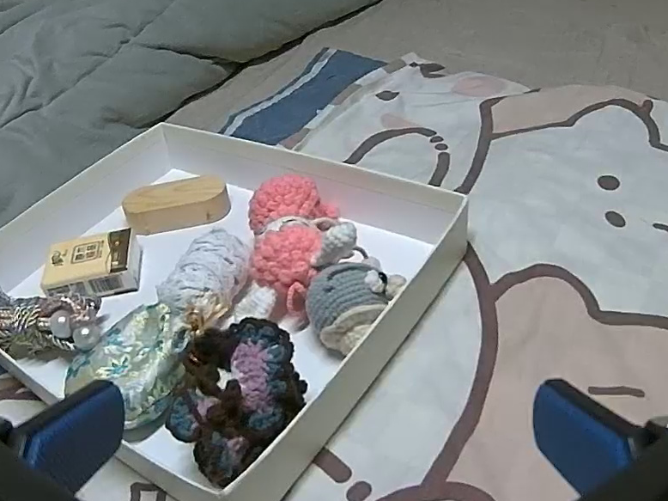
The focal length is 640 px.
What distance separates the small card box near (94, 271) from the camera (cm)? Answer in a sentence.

Relative to the camera, the small card box near (94, 271) sits at a depth of 45.1 centimeters.

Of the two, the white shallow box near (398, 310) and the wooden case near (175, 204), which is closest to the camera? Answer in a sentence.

Comparing how far the white shallow box near (398, 310) and the wooden case near (175, 204) are from the camera, the nearer is the white shallow box.

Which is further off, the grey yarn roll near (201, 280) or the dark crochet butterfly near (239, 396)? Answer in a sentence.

Of the grey yarn roll near (201, 280) and the dark crochet butterfly near (239, 396), the one farther from the camera is the grey yarn roll.

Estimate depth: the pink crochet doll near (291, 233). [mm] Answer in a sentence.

The distance from the camera to the pink crochet doll near (291, 233) is 407 millimeters.

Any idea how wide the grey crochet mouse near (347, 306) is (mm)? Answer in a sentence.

The real-world width of the grey crochet mouse near (347, 306) is close to 45 millimeters.

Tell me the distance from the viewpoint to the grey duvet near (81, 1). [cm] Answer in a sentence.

The camera is separated from the grey duvet near (81, 1) by 70.3 centimeters.

